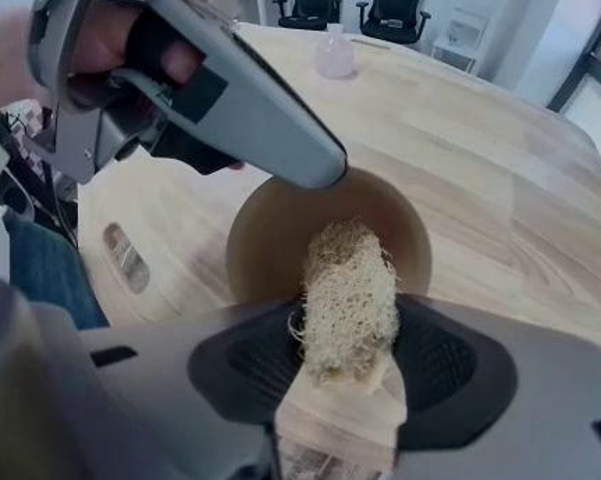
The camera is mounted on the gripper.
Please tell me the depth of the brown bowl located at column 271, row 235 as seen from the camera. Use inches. Somewhere near 5.4in.
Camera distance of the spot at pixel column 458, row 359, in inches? That's 2.2in.
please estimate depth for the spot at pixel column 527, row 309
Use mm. I'd estimate 134mm.
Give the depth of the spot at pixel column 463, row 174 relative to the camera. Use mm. 199mm, roughly.
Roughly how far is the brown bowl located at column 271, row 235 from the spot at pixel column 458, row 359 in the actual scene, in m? Just about 0.116m.
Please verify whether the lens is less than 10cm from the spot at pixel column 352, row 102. no
